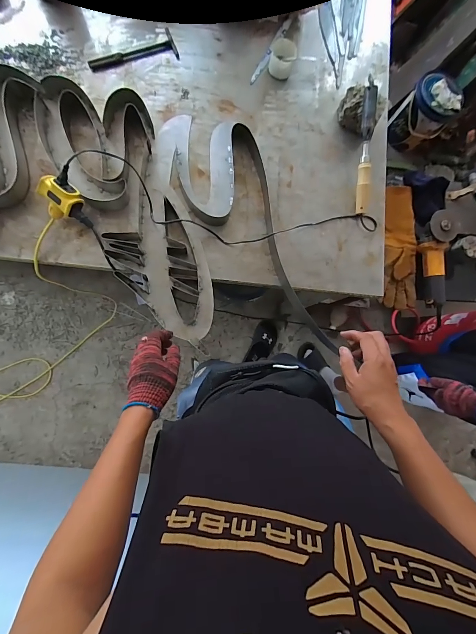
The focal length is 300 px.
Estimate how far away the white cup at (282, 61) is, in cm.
78.9
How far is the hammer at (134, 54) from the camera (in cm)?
78.5
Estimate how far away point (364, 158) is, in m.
0.757
